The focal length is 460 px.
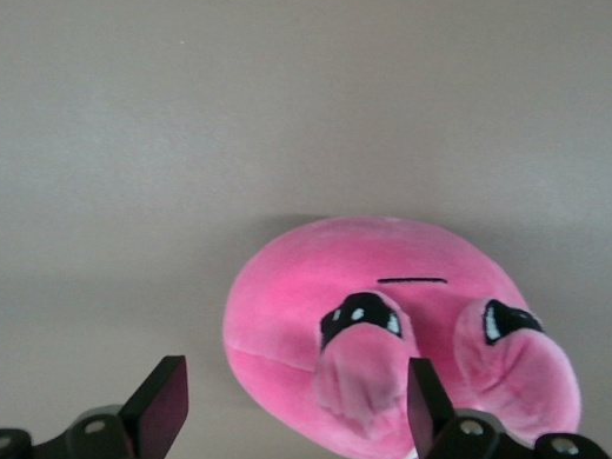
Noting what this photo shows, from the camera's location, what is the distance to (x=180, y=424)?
156 millimetres

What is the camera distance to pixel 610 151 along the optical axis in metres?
0.344

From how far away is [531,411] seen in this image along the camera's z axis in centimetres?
18.6

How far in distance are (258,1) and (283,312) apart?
0.761ft

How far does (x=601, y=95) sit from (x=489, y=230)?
5.41 inches

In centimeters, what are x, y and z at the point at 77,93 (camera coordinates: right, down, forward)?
(-16.7, -10.0, 33.7)

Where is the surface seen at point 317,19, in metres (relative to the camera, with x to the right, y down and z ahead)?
(0.008, -0.156, 0.334)

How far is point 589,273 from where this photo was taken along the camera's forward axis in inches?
13.83

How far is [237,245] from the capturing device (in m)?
0.346

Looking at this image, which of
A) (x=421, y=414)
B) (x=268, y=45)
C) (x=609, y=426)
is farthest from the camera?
(x=609, y=426)

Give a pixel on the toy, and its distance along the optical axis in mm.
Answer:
(398, 337), 191 mm

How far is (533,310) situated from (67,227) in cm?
36.2

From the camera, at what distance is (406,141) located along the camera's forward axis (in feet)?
1.122

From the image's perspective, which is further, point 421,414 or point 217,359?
point 217,359

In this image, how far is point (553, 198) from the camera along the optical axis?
34.7 centimetres

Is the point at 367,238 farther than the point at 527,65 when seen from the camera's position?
No

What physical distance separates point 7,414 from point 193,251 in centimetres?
18.7

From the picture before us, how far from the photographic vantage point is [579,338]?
355 mm
